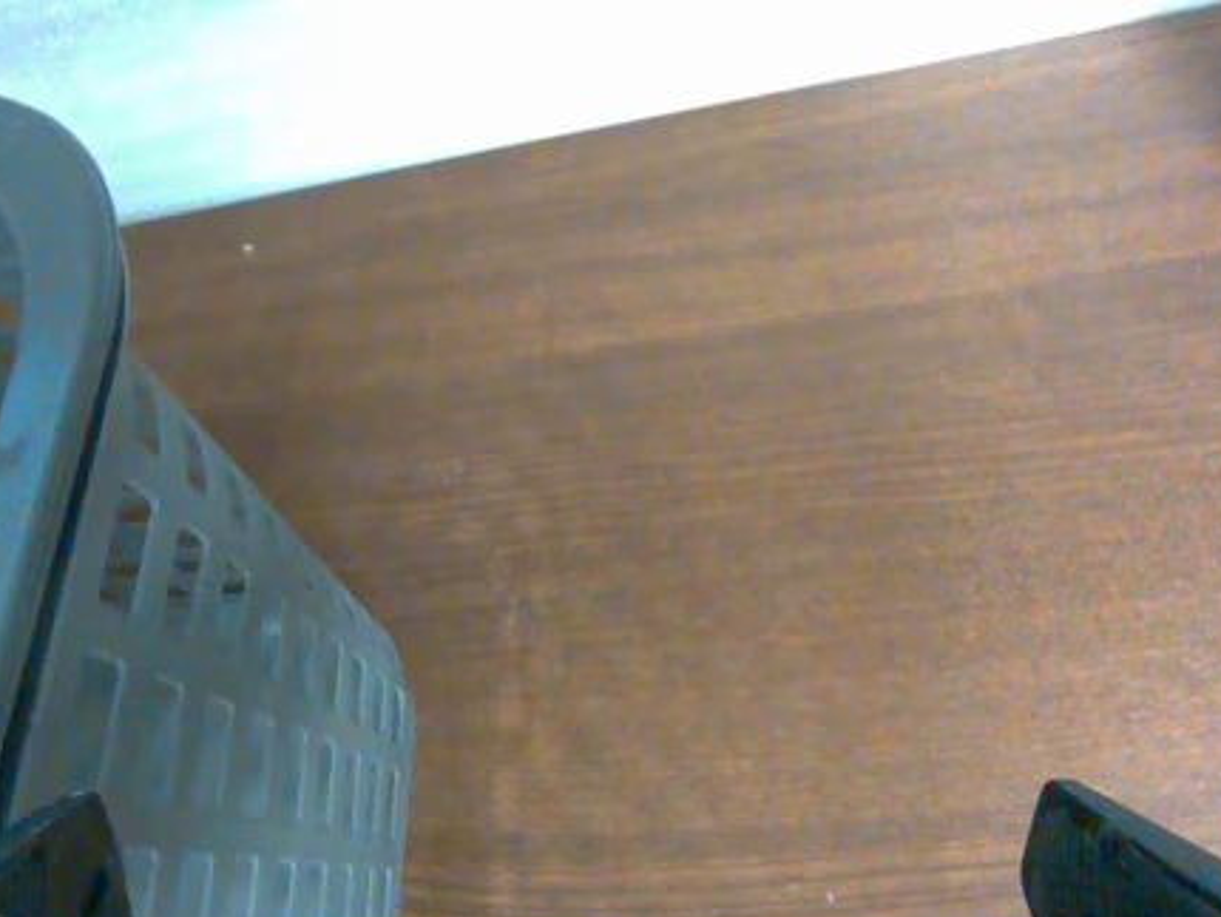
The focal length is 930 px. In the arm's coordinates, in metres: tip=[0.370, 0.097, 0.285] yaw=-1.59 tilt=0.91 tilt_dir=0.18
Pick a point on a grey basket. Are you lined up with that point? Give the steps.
Grey basket: pixel (4, 608)
Going straight down, the gripper lands at: (760, 907)
Offset right in the picture ≈ -0.094 m
Offset up in the picture ≈ 0.035 m
Picture right, in the arm's axes = (cos(yaw), sin(yaw)) = (cos(-1.59), sin(-1.59)) = (-0.019, -1.000)
Picture up, in the arm's axes = (-sin(yaw), cos(yaw)) = (1.000, -0.019)
Move = offset right × picture right + offset up × picture up = -0.094 × (-0.019, -1.000) + 0.035 × (1.000, -0.019) = (0.037, 0.093) m
Target = tip + move = (0.370, 0.097) + (0.037, 0.093) = (0.407, 0.190) m
Distance to move = √(0.037² + 0.093²) = 0.100 m
Lined up (within 0.02 m)? 0.100 ≥ 0.02, so no
